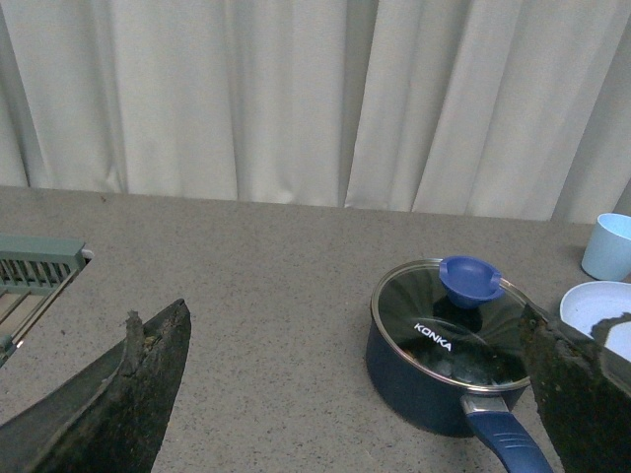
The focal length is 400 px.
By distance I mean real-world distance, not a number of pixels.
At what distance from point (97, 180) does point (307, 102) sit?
1.334 feet

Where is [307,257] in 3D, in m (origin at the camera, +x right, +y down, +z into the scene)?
(-0.012, 0.022, 0.586)

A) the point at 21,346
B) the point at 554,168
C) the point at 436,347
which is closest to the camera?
the point at 436,347

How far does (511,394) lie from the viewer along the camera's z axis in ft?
1.064

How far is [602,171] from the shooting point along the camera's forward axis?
68.3cm

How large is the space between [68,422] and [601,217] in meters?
0.711

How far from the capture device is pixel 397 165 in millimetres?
682

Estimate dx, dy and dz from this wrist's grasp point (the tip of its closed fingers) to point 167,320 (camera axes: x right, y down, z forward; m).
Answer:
(-0.043, -0.001, -0.016)

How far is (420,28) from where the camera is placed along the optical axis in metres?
0.563

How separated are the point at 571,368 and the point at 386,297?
1.065ft

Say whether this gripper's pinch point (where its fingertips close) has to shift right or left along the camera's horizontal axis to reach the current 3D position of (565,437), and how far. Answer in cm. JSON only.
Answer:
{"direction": "right", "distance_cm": 4.2}

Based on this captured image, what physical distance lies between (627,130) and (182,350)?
2.610ft

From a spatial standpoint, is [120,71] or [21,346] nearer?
[21,346]

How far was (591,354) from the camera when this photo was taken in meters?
0.077

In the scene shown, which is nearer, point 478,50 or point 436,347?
point 436,347

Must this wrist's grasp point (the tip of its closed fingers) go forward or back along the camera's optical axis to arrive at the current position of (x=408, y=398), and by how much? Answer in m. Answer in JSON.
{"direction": "forward", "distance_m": 0.254}

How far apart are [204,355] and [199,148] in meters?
0.378

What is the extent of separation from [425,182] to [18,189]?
732 mm

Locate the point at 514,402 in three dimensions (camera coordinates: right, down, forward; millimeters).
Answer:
(175, 140, 342)

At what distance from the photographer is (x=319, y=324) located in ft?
1.549

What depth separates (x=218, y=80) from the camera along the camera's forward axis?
0.603m

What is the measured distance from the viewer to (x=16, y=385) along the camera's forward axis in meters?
0.383

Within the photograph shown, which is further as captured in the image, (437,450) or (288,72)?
(288,72)

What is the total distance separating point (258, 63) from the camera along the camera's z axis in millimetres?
594

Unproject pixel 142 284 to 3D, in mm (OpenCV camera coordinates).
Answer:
(-227, 55, 517)

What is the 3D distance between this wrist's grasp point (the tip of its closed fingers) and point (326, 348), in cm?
35.6

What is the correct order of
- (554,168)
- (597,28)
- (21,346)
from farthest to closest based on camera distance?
(554,168) → (597,28) → (21,346)
